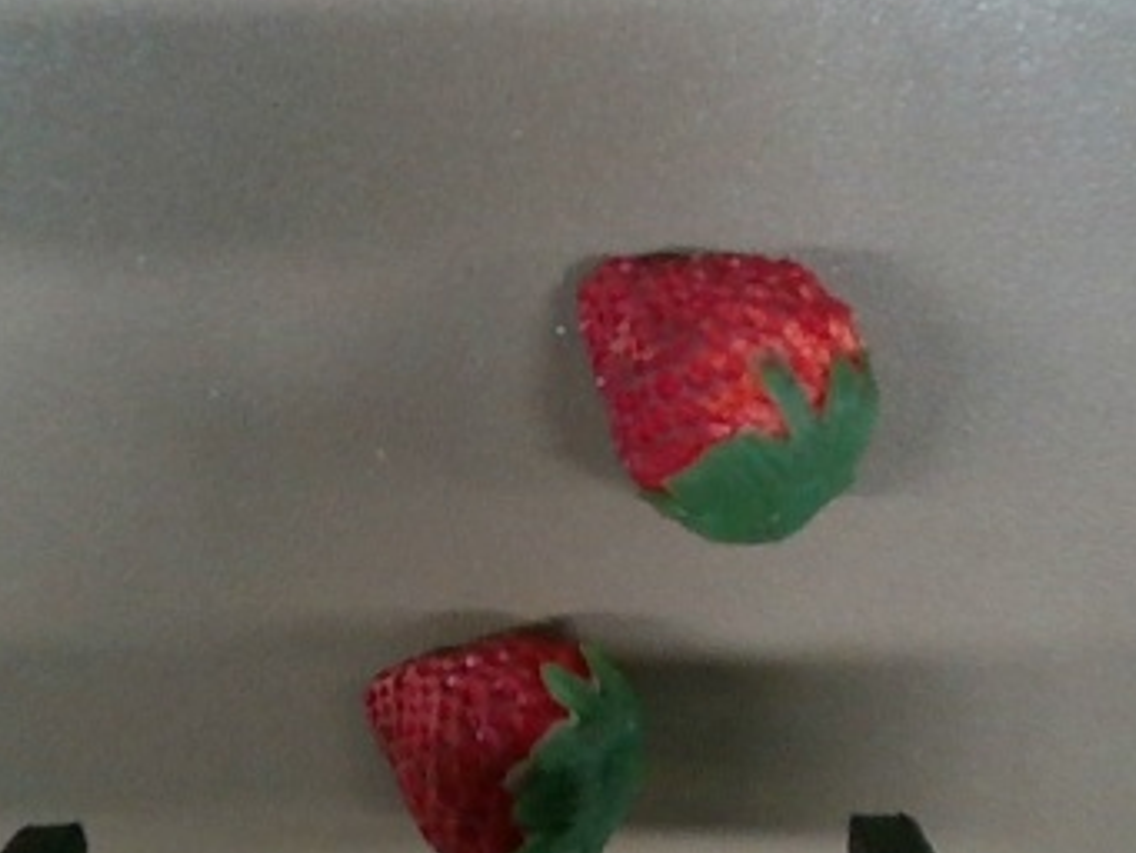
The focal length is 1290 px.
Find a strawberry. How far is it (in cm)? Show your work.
Position in the image: (508, 731)
Edges: (408, 802), (637, 710)
Size in pixels = sqrt((637 - 408)**2 + (802 - 710)**2) = 247 px
True size ~ 3.1 cm
Distance from the camera = focal length * true size / size in pixels = 1290 * 3.1 / 247 = 16.2 cm
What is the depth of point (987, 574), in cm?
16.6
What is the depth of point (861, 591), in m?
0.169
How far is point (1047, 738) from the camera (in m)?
0.172
